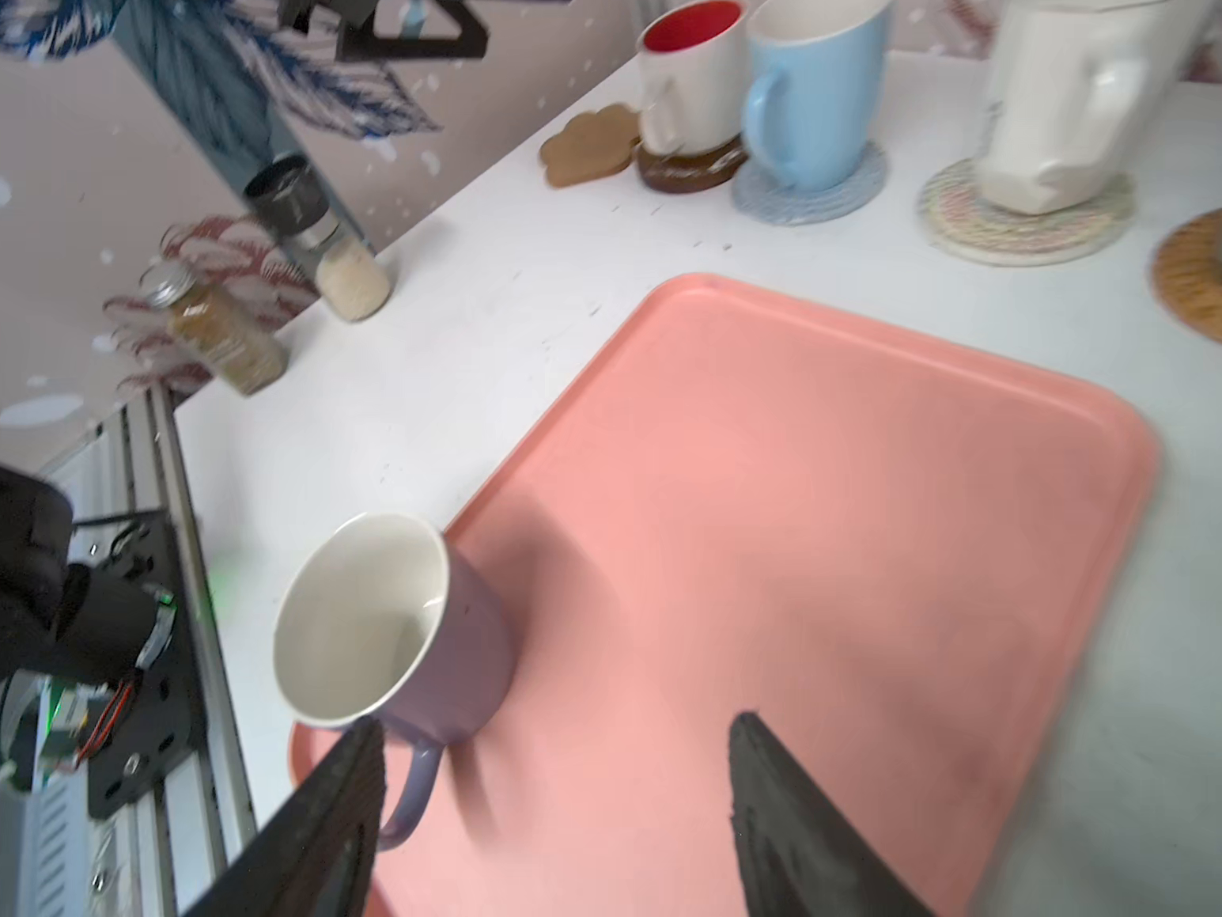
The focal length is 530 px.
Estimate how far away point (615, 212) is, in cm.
47.6
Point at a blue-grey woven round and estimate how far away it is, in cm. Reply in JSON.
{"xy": [776, 202], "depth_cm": 40.4}
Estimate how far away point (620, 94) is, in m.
0.598
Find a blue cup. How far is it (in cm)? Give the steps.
Pixel: (803, 150)
Edge pixels: (752, 67), (880, 87)
Apparent span = √((880 − 752)² + (87 − 67)²) = 130 px
True span ≈ 8.2 cm
Depth = focal length × true span / apparent span = 530 × 8.2 / 130 = 33.4 cm
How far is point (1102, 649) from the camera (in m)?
0.208
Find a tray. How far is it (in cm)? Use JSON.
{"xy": [807, 519], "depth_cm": 27.0}
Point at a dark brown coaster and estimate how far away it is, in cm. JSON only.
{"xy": [671, 173], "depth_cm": 46.1}
